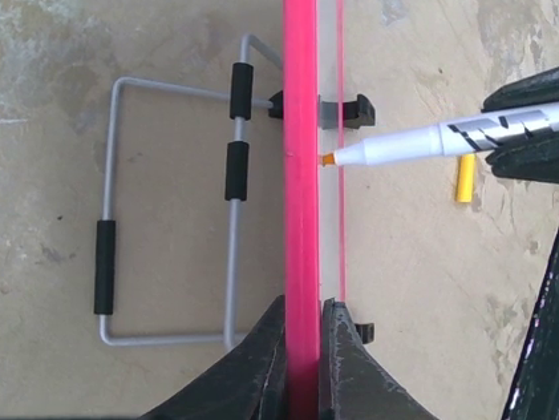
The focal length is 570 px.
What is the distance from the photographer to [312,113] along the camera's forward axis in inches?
4.21

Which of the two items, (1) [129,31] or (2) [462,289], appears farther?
(2) [462,289]

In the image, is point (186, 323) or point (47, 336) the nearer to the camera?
point (47, 336)

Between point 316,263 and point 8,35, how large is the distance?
28.1 centimetres

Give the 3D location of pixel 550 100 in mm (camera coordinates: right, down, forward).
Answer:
(71, -29, 142)

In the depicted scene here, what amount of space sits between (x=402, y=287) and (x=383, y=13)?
21.0 centimetres

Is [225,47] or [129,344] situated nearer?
[129,344]

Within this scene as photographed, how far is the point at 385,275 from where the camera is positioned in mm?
416

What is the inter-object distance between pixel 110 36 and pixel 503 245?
345 millimetres

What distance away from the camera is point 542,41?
519 millimetres

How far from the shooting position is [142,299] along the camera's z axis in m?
0.339

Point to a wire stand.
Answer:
[169,225]

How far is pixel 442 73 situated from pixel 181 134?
0.747 feet

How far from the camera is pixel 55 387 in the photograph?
31.5 centimetres

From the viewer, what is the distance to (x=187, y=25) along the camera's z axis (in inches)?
14.33

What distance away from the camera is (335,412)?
7.7 centimetres

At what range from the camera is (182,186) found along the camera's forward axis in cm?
35.5

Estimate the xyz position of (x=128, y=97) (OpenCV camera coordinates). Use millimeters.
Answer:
(-87, -65, 344)
